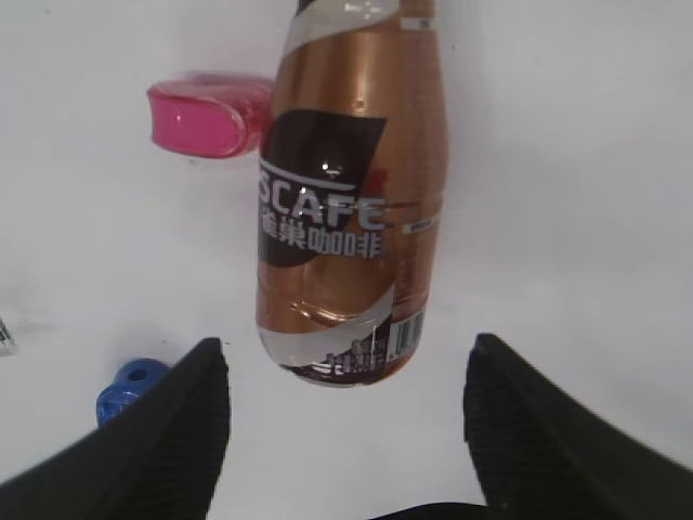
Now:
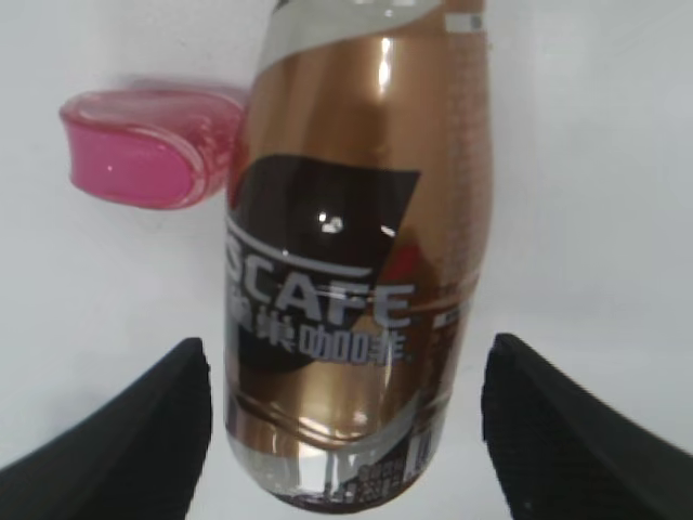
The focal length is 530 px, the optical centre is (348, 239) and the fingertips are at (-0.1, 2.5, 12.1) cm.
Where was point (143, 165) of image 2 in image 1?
[203, 124]
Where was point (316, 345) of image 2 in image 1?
[320, 242]
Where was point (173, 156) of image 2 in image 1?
[224, 118]
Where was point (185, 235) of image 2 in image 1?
[231, 186]
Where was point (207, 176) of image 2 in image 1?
[247, 134]
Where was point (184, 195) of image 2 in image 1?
[231, 146]
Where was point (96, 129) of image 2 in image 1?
[172, 100]
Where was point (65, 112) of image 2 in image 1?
[150, 91]
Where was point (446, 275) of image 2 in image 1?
[409, 194]
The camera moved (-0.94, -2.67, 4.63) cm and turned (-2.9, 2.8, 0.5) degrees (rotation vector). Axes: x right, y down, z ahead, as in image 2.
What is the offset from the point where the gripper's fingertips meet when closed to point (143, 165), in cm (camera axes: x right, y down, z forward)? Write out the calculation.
Match in image 1: (203, 124)
Lens distortion: small
With the camera's turn undone = (203, 124) rotated by (2.9, -2.8, -0.5) degrees = (172, 95)
Parallax in y = 95 - 165 = -70 px
Pixels from centre = 95 - 239 = -144 px
Depth = (focal length * move down - pixels from centre * move ahead) / parallax = (530 * (-2.67) - (-144) * 4.63) / (-70) = (-1415.1 - (-666.72)) / (-70) = -748.38 / (-70) = 10.7 cm
Right of the camera = (x - centre x) * depth / focal length = (143 - 348) * 10.7 / 530 = -4.1 cm
Down from the camera = (y - centre y) * depth / focal length = (165 - 239) * 10.7 / 530 = -1.5 cm
Offset = (right, down, depth) - fingertips = (-4.1, -1.5, 10.7) - (-0.1, 2.5, 12.1) = (-4.0, -4.0, -1.4) cm
Would closing now pinch that exact spot? no
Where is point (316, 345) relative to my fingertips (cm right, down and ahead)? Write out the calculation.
Match in image 1: (320, 242)
Lens distortion: small
With the camera's turn undone = (320, 242) rotated by (2.9, -2.8, -0.5) degrees = (294, 215)
Parallax in y = 215 - 345 = -130 px
Pixels from centre = 215 - 239 = -24 px
Depth = (focal length * move down - pixels from centre * move ahead) / parallax = (530 * (-2.67) - (-24) * 4.63) / (-130) = (-1415.1 - (-111.12)) / (-130) = -1303.98 / (-130) = 10.0 cm
Right of the camera = (x - centre x) * depth / focal length = (316 - 348) * 10.0 / 530 = -0.6 cm
Down from the camera = (y - centre y) * depth / focal length = (345 - 239) * 10.0 / 530 = 2.0 cm
Offset = (right, down, depth) - fingertips = (-0.6, 2.0, 10.0) - (-0.1, 2.5, 12.1) = (-0.5, -0.5, -2.1) cm
Would closing now pinch that exact spot? maybe
